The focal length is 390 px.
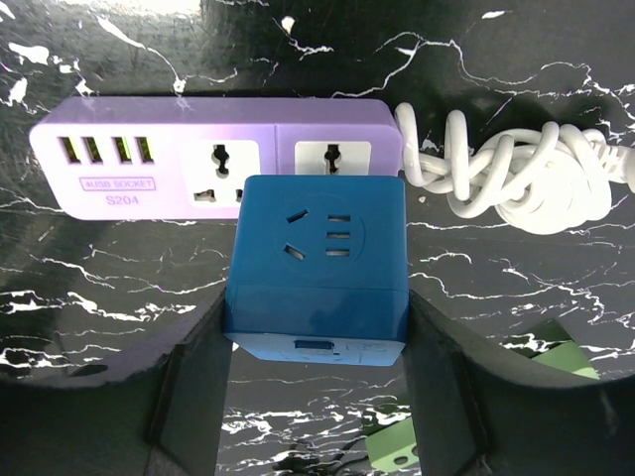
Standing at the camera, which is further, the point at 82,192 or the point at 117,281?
the point at 117,281

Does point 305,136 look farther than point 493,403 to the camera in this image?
Yes

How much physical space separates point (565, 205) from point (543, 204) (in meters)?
0.012

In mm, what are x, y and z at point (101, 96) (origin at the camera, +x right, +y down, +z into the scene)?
(-102, -67, 178)

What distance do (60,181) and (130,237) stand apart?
0.214 feet

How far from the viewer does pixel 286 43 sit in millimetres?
176

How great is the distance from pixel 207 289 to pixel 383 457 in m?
0.295

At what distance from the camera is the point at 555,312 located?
0.338 meters

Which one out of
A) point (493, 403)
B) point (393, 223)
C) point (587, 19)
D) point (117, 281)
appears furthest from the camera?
point (117, 281)

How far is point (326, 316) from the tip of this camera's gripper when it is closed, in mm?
32

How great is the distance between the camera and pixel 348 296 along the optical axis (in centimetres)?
12.0

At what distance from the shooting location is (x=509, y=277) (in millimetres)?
299

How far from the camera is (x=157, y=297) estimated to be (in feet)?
0.874

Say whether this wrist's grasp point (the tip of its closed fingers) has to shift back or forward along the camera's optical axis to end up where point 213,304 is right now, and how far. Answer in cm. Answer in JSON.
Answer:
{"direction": "back", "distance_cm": 3.2}

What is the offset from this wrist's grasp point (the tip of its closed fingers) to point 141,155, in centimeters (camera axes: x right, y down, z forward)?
(-7.7, -5.7, 1.9)

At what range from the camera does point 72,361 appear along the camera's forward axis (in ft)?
0.979

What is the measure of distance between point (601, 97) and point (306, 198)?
0.189 metres

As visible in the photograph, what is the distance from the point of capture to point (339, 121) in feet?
0.541

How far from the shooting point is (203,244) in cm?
24.2

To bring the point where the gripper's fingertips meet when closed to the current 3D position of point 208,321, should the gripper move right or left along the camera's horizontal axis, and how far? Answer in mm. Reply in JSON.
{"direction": "left", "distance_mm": 30}

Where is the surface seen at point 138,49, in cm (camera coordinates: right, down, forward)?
(-8.1, -8.5, 17.0)

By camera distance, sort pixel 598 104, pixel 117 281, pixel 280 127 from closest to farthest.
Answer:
1. pixel 280 127
2. pixel 598 104
3. pixel 117 281

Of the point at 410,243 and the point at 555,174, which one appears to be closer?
the point at 555,174

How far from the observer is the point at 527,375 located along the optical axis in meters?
0.065

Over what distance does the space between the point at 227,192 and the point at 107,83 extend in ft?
0.243

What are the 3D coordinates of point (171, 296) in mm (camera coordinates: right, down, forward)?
(-104, 37, 267)

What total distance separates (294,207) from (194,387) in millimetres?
65
